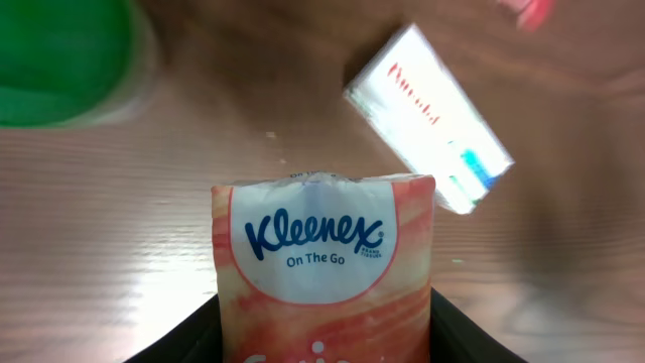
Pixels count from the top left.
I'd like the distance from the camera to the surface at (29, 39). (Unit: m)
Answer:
The surface at (29, 39) appears at a camera distance of 0.155 m.
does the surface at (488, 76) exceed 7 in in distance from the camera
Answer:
yes
